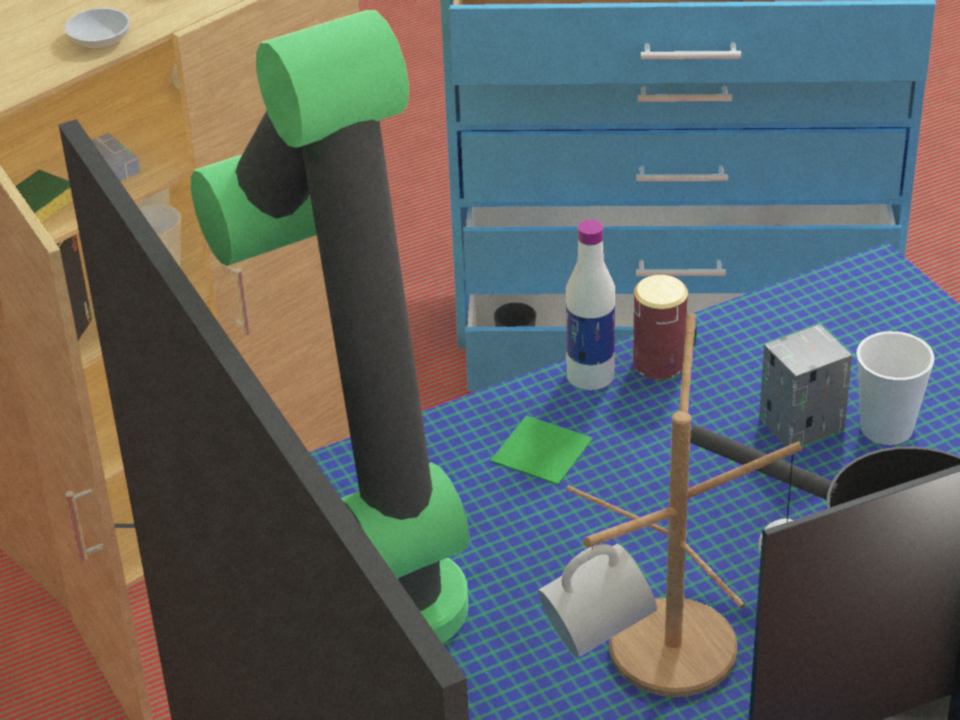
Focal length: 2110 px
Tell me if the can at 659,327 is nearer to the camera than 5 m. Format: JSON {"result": true}
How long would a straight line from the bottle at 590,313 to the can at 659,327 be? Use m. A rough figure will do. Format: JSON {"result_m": 0.1}
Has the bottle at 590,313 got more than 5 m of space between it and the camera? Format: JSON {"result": false}
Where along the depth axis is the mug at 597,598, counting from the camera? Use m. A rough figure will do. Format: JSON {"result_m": 2.1}
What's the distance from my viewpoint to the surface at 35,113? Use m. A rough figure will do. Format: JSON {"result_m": 3.2}
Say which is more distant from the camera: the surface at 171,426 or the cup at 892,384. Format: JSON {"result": "cup at 892,384"}
